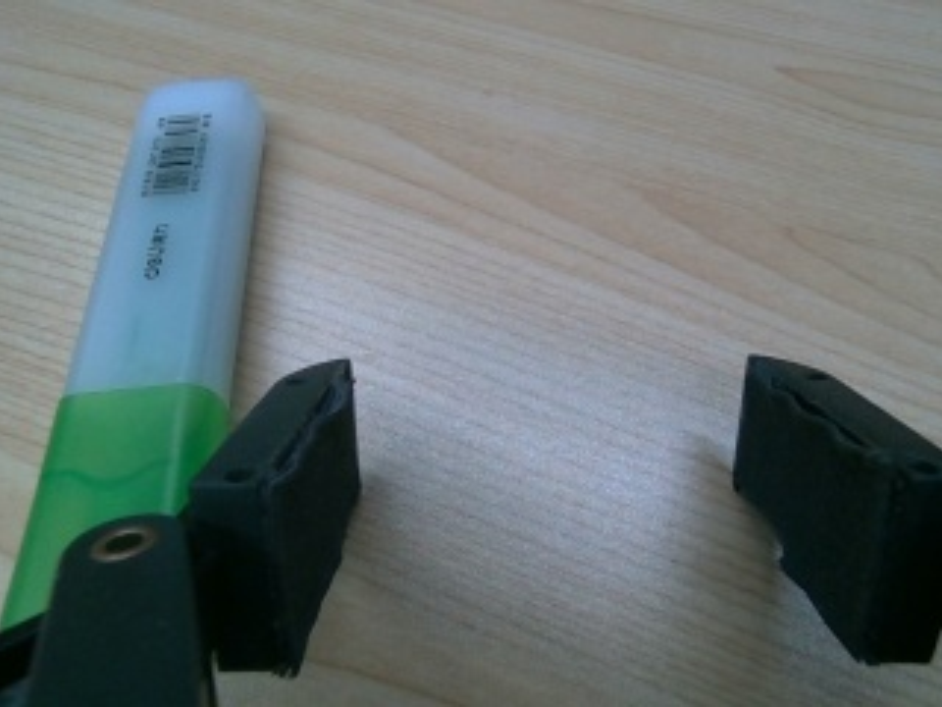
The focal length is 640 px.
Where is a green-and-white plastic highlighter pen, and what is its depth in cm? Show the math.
Location: (142, 425)
Endpoints: (79, 342), (226, 382)
Size in pixels = √((226 - 79)² + (382 - 342)²) = 152 px
Real size ≈ 2.5 cm
Depth = focal length × real size / size in pixels = 640 × 2.5 / 152 = 10.5 cm
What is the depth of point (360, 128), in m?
0.153
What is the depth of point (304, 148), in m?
0.149
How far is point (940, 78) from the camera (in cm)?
16.4
